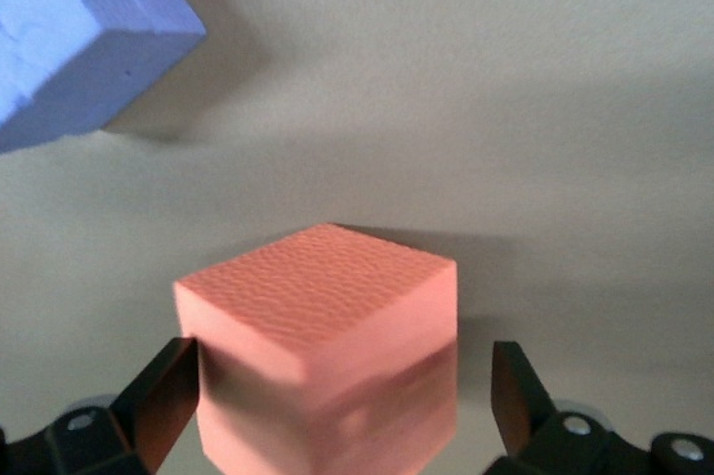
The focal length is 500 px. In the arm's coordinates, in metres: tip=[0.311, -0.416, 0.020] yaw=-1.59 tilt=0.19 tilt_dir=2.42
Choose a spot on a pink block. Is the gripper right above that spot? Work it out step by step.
Pink block: at (326, 327)
Spot straight below the gripper: (346, 366)
Gap right in the picture ≈ 0.002 m
Gap up in the picture ≈ 0.033 m
Picture right, in the arm's axes = (cos(yaw), sin(yaw)) = (cos(-1.59), sin(-1.59)) = (-0.019, -1.000)
Picture up, in the arm's axes = (-sin(yaw), cos(yaw)) = (1.000, -0.019)
Move = gap right · picture right + gap up · picture up = 0.002 · (-0.019, -1.000) + 0.033 · (1.000, -0.019) = (0.033, -0.003) m
Goal = tip + move = (0.311, -0.416) + (0.033, -0.003) = (0.344, -0.419) m
Distance to move = √(0.033² + (-0.003)²) = 0.033 m
Lined up (within 0.02 m)? 0.033 ≥ 0.02, so no
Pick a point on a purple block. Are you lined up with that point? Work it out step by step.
Purple block: at (74, 21)
Spot straight below the gripper: (346, 366)
Gap right in the picture ≈ -0.056 m
Gap up in the picture ≈ 0.109 m
Picture right, in the arm's axes = (cos(yaw), sin(yaw)) = (cos(-1.59), sin(-1.59)) = (-0.019, -1.000)
Picture up, in the arm's axes = (-sin(yaw), cos(yaw)) = (1.000, -0.019)
Move = gap right · picture right + gap up · picture up = -0.056 · (-0.019, -1.000) + 0.109 · (1.000, -0.019) = (0.110, 0.054) m
Goal = tip + move = (0.311, -0.416) + (0.110, 0.054) = (0.421, -0.362) m
Distance to move = √(0.110² + 0.054²) = 0.123 m
Lined up (within 0.02 m)? 0.123 ≥ 0.02, so no
